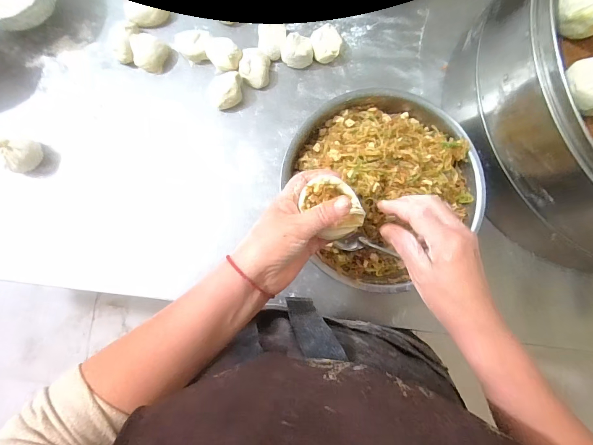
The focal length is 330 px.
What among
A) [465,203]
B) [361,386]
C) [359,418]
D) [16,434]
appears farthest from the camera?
[465,203]

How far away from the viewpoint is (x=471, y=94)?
0.453 m

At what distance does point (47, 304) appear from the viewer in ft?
3.855

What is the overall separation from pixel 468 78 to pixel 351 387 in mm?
444

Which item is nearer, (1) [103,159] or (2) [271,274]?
(2) [271,274]

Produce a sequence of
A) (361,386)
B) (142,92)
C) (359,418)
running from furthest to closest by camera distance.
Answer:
(142,92) > (361,386) > (359,418)

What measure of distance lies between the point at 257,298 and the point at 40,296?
122.6cm

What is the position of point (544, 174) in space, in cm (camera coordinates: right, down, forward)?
(28.1, -5.5, 37.8)

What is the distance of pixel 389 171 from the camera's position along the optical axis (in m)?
0.416

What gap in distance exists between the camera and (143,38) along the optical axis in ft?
1.600

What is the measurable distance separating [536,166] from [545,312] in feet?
0.908

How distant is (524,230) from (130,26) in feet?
2.096

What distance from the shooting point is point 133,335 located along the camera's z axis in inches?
11.29

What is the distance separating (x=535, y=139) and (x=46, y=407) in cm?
52.3

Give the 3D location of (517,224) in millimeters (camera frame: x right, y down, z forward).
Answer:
(303, 3, 459)

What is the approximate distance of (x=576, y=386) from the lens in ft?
4.254

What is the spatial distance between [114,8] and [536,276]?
2.605ft

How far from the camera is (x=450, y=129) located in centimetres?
44.8

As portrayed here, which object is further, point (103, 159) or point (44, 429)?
point (103, 159)

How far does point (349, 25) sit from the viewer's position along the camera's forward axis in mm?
537

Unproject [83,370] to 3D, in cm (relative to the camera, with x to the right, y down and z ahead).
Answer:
(-17.4, 12.1, 27.3)

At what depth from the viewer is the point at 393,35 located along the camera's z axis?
0.539 m
